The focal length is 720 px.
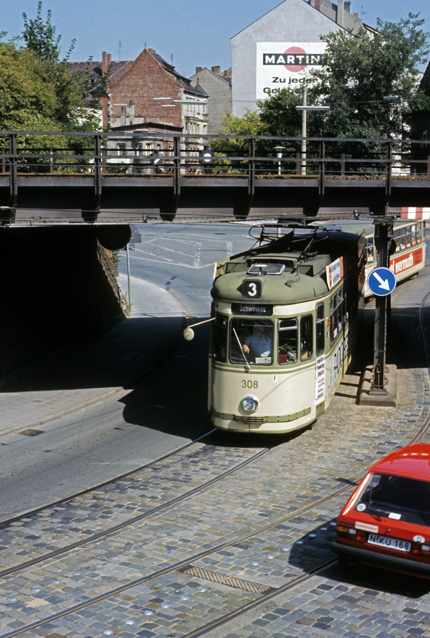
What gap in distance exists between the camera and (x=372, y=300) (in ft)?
120

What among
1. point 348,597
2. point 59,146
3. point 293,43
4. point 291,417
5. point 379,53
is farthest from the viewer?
point 293,43

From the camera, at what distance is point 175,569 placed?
909cm

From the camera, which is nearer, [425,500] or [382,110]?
[425,500]

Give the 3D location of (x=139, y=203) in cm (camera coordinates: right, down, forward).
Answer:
(-178, -272, 1708)

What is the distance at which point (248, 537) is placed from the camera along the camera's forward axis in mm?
10117

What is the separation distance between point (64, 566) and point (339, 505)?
4352 mm

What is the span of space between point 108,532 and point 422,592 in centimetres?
437

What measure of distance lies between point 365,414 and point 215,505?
21.3 ft

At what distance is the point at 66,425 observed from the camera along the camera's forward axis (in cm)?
1669

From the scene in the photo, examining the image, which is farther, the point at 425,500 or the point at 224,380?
the point at 224,380

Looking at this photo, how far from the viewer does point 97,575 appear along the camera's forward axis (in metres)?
8.86

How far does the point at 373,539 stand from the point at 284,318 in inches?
234

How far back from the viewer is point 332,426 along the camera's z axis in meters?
15.9

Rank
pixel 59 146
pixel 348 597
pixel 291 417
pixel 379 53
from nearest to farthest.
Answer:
pixel 348 597, pixel 291 417, pixel 59 146, pixel 379 53

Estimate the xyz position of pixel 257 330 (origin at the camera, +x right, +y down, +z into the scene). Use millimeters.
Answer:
(822, 212, 13914)

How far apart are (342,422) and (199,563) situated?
7650 mm

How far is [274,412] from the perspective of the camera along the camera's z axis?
45.7ft

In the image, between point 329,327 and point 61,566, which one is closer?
point 61,566

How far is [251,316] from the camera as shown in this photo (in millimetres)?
13836

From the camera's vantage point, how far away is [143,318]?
31.9m

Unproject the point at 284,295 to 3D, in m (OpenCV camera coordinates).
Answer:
(1.31, -0.44, 13.70)

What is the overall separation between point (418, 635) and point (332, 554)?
2168mm
